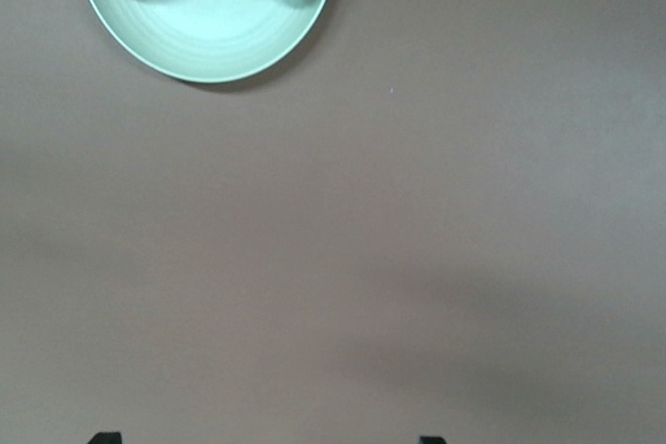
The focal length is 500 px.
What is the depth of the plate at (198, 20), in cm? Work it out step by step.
Actual span ≈ 19.3 cm
Edges: (99, 17), (316, 17)
Span in the image = 316 - 99 = 217 px
Distance from the camera = focal length * actual span / span in the image = 500 * 19.3 / 217 = 44.5 cm
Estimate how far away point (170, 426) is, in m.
0.582
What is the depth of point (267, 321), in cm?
53.9
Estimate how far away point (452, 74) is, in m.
0.463
